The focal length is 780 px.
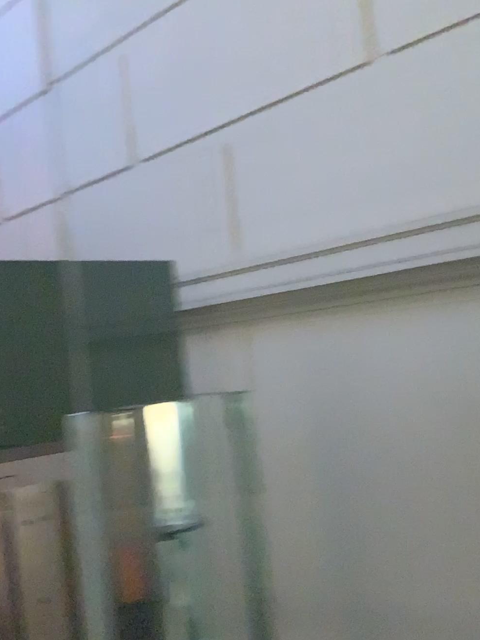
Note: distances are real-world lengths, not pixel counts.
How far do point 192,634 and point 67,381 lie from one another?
0.95 meters

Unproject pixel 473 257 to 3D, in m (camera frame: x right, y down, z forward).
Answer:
(0.48, -0.13, 1.62)

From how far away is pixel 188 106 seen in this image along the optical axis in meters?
2.28

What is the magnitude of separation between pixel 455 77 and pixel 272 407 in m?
0.90

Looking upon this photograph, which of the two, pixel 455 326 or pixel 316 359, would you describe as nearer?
pixel 455 326

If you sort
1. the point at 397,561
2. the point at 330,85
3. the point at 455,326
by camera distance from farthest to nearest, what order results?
the point at 330,85
the point at 397,561
the point at 455,326

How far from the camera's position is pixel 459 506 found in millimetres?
1710

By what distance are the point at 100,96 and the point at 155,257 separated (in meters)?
0.66

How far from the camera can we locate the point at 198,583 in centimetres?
215

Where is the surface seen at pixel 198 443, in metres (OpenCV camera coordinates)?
(-0.11, 0.34, 2.15)

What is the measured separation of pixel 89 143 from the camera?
2.62 metres

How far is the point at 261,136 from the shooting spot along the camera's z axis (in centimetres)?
214

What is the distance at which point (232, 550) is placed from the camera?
212 centimetres

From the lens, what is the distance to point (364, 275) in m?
1.78

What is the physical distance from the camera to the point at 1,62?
305 centimetres

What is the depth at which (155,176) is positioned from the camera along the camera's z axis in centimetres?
237

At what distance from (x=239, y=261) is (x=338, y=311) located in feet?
0.98

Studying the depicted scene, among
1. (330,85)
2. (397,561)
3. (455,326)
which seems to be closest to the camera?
(455,326)

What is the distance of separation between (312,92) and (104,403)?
94 centimetres

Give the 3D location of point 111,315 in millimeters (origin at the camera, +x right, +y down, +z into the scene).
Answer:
(-286, -9, 1731)

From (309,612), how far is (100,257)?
4.15 feet

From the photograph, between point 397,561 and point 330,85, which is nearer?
point 397,561
